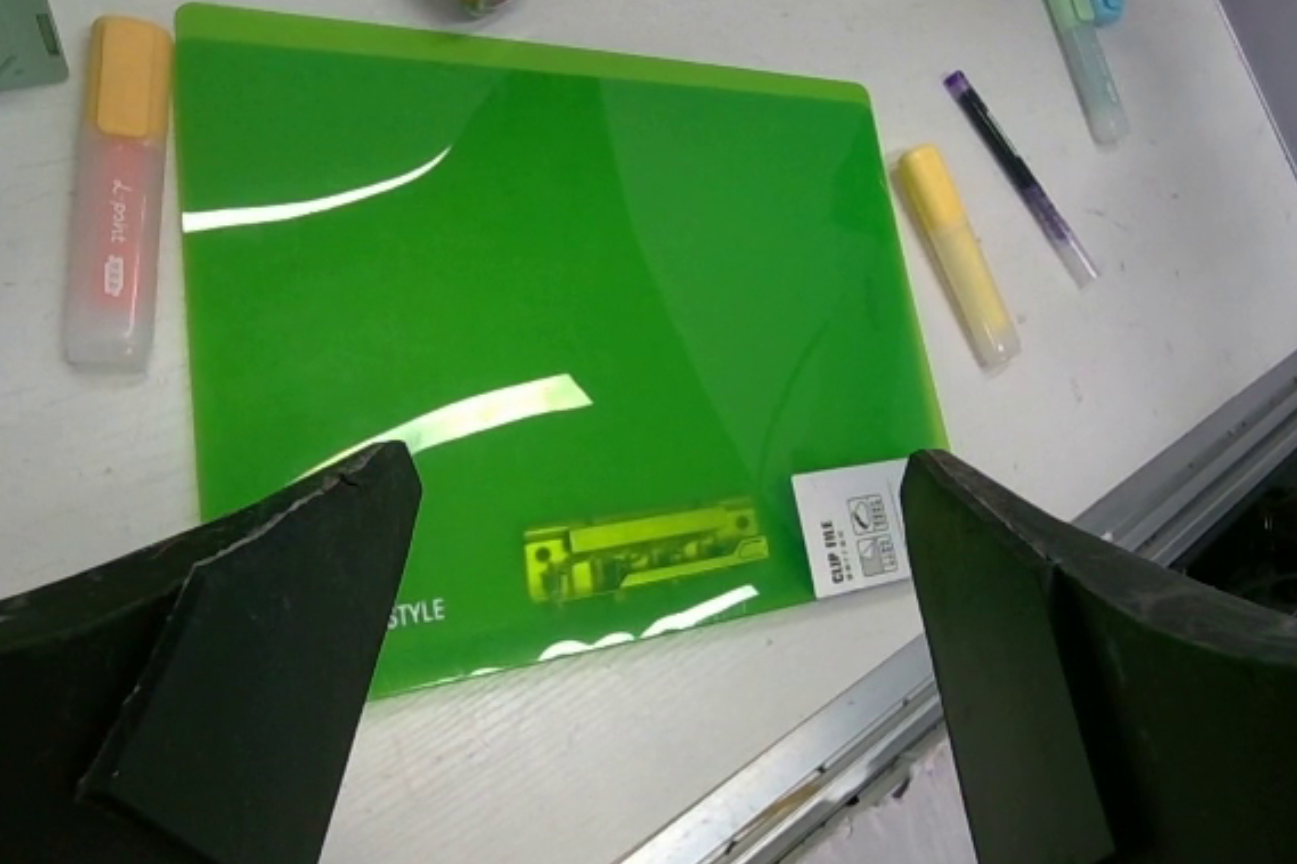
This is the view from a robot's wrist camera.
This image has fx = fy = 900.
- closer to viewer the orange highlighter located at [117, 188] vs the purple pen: the orange highlighter
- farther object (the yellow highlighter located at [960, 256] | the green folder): the yellow highlighter
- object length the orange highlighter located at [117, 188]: 12 cm
